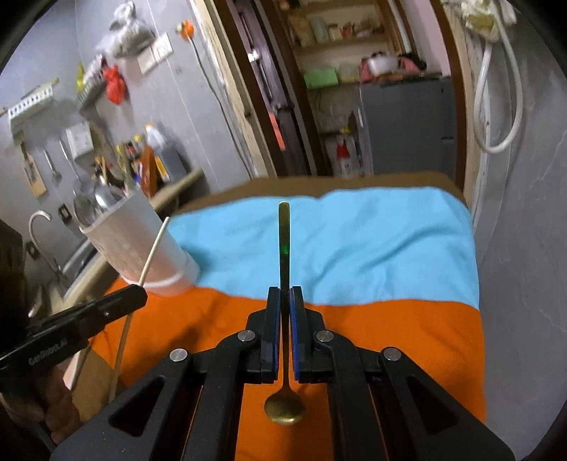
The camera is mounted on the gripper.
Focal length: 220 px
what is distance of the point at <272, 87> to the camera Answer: About 1.065 m.
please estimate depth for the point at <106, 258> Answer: About 0.230 m.
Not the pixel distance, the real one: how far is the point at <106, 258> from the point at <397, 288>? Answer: About 0.350 m.
